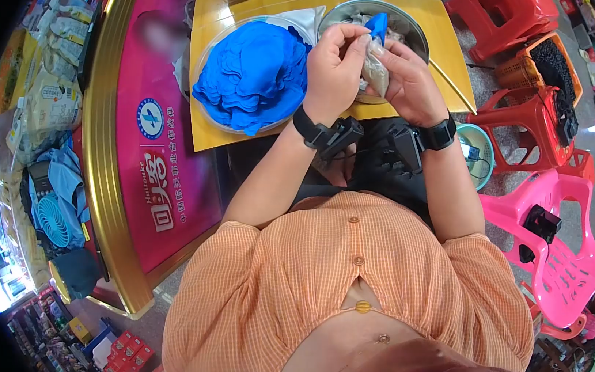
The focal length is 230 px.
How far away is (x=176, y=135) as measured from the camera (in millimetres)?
476

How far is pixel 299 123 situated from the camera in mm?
271

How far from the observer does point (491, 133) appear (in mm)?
632

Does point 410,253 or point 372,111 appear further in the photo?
point 372,111

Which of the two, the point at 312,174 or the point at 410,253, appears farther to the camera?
the point at 312,174

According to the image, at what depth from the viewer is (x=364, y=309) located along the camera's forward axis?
189 millimetres

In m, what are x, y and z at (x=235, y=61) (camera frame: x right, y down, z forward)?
(-0.109, -0.205, 0.324)

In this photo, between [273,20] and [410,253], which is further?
[273,20]

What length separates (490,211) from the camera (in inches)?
23.90

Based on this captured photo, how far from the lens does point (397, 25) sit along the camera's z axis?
0.32 meters

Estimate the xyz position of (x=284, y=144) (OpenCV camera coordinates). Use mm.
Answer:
(-17, -53, 284)

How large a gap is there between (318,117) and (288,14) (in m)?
0.28

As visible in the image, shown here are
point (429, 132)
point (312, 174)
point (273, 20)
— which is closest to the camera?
point (429, 132)

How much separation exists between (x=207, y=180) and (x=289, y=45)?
1.427 feet

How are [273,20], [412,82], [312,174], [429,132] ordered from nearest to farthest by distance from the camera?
[412,82]
[429,132]
[273,20]
[312,174]

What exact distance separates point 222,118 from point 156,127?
17.4 cm

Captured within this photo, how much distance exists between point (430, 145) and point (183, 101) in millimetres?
551

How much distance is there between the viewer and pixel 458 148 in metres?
0.25

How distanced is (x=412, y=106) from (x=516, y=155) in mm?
1079

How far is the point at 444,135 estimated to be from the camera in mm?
233

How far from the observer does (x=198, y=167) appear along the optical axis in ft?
1.86

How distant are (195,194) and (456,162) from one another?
1.869 ft

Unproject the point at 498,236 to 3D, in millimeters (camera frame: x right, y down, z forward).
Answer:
(1020, 268, 786)
